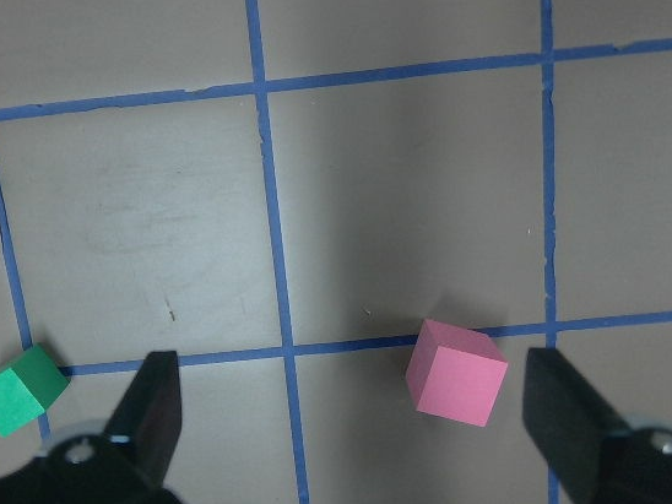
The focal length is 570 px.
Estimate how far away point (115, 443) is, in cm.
10.7
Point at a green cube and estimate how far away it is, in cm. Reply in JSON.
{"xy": [20, 389], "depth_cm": 47.3}
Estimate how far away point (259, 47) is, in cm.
46.6
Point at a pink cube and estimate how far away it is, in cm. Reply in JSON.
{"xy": [456, 372], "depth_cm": 45.6}
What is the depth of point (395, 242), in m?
0.497
